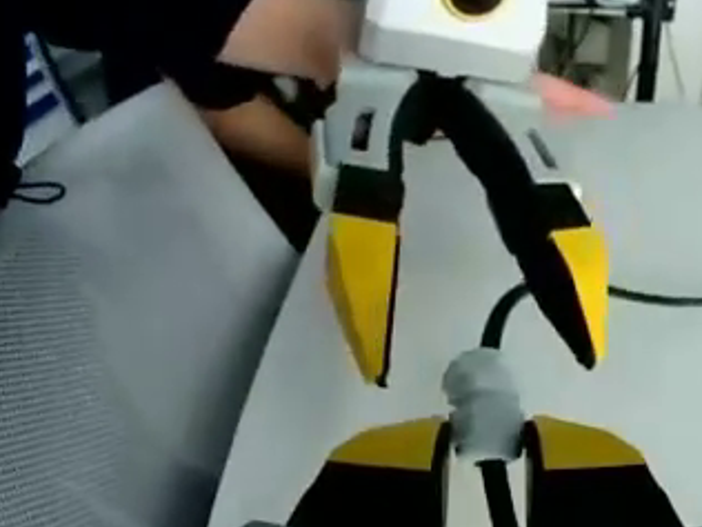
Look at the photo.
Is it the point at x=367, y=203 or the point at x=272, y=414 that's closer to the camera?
point at x=367, y=203

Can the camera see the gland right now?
yes

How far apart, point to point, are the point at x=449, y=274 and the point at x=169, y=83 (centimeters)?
26.4

